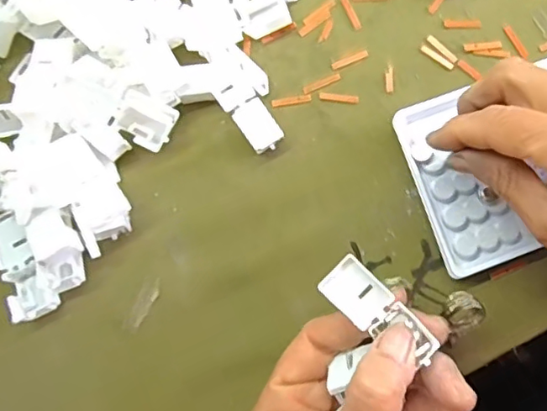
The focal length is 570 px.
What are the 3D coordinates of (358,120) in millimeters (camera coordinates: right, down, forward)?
(49, -48, 312)

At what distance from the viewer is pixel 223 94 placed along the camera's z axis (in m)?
0.317

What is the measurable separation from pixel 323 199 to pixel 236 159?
2.09 inches

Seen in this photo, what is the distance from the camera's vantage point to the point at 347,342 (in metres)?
0.249

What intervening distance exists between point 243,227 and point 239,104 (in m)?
0.066

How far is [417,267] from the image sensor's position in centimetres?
29.5

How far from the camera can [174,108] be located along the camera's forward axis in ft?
1.074

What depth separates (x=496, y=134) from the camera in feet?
0.729

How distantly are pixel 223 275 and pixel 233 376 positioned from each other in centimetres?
5.1

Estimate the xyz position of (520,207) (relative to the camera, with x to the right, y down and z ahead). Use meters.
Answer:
(0.110, 0.001, 0.235)

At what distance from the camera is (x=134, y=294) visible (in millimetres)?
324

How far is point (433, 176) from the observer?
11.46 inches

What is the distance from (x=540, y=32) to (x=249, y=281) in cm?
21.6

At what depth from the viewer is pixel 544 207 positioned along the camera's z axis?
0.225 metres

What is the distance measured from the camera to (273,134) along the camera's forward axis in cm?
31.2

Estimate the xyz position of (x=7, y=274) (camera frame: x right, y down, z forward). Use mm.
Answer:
(-126, 33, 329)
